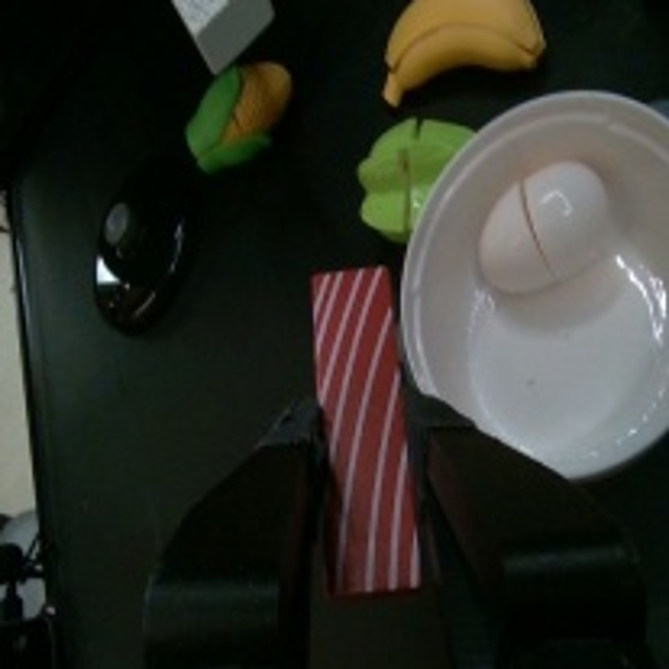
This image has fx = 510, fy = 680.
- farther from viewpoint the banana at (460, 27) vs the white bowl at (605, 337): The banana.
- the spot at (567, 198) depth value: 216 mm.
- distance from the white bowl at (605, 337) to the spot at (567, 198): 48 mm.
